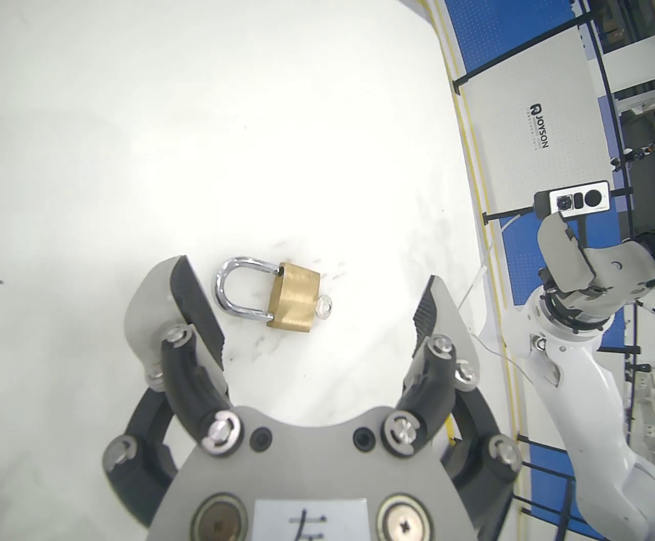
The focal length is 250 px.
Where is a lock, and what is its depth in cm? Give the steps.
Position in the image: (294, 303)
Edges: (269, 326), (277, 264)
Size in the image = sqrt((277 - 269)^2 + (326 - 264)^2) = 63 px
Physical size ≈ 4.2 cm
Distance = focal length * physical size / size in the image = 250 * 4.2 / 63 = 16.7 cm
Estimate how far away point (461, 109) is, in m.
2.48
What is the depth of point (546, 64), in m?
1.88
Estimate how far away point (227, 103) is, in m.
0.15
